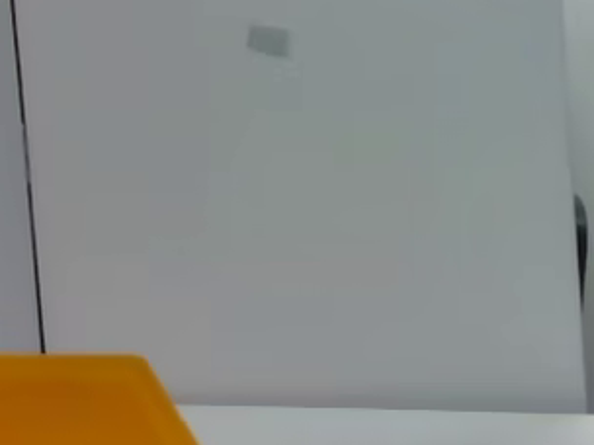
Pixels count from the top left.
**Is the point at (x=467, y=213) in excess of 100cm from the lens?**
No.

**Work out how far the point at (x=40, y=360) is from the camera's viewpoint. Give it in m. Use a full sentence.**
In this image, the depth of the point at (x=40, y=360) is roughly 0.544m.

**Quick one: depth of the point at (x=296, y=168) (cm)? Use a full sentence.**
The camera is separated from the point at (x=296, y=168) by 85.6cm.

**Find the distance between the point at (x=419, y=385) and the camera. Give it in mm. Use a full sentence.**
From the lens, the point at (x=419, y=385) is about 856mm away.

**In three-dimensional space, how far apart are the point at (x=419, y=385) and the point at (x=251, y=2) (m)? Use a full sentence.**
As the crow flies, the point at (x=419, y=385) to the point at (x=251, y=2) is 0.298m.

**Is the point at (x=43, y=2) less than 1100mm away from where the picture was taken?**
Yes.

